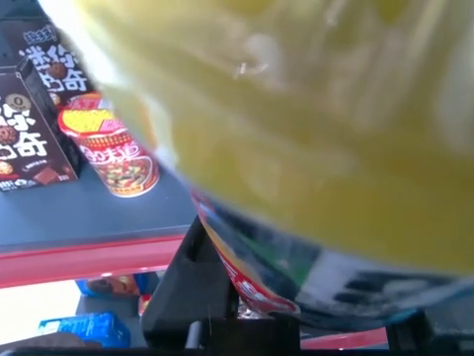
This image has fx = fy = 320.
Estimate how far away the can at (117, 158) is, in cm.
35.0
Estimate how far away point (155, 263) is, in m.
0.371
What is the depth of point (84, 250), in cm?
35.0
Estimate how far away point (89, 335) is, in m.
0.579
